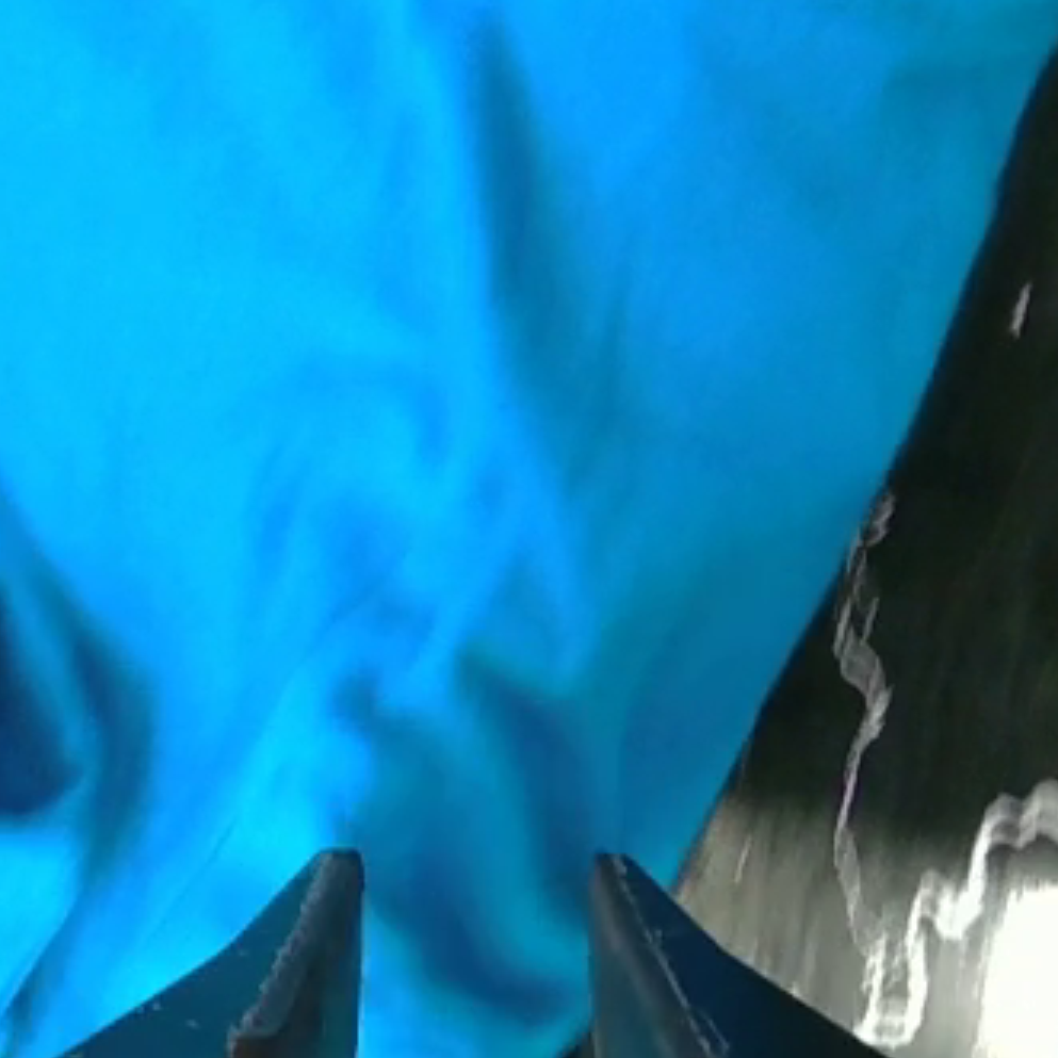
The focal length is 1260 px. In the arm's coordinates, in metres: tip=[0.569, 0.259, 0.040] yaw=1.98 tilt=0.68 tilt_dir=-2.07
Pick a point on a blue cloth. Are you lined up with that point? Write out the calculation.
Blue cloth: pixel (177, 410)
Where the gripper would land, going straight down: (517, 834)
Gap right in the image ≈ -0.048 m
Gap up in the image ≈ 0.051 m
Image right, in the arm's axes = (cos(yaw), sin(yaw)) = (cos(1.98), sin(1.98)) = (-0.398, 0.917)
Image up, in the arm's axes = (-sin(yaw), cos(yaw)) = (-0.917, -0.398)
Move = gap right * image right + gap up * image up = -0.048 * (-0.398, 0.917) + 0.051 * (-0.917, -0.398) = (-0.028, -0.064) m
New position = tip + move = (0.569, 0.259) + (-0.028, -0.064) = (0.541, 0.195) m
Length of the move = sqrt((-0.028)^2 + (-0.064)^2) = 0.070 m
Lined up (within 0.02 m)? 0.070 >= 0.02, so no
